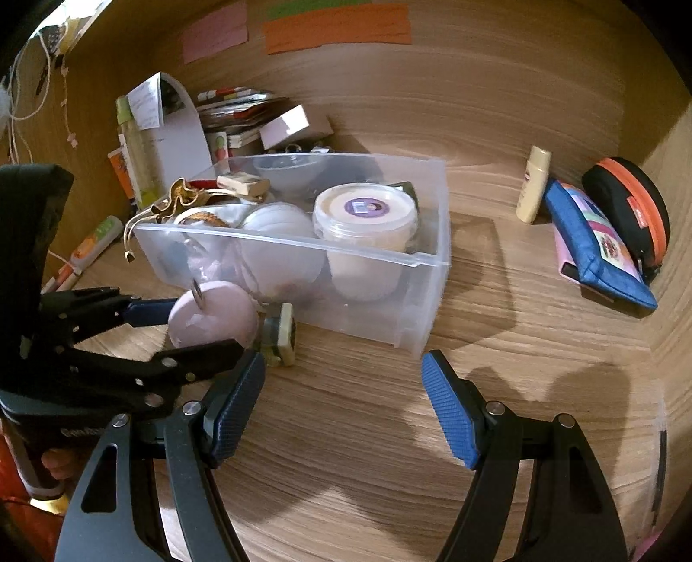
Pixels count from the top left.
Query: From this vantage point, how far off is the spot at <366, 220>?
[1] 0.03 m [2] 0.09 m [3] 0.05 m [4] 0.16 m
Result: [4]
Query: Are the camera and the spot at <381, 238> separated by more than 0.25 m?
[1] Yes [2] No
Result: [2]
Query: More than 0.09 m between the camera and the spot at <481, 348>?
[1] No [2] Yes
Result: [2]
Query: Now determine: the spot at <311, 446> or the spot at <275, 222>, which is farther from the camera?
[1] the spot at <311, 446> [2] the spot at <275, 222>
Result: [2]
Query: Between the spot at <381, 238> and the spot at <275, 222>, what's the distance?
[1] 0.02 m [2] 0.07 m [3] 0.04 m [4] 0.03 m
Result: [2]
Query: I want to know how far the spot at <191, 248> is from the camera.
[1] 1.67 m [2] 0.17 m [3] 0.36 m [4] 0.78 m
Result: [2]
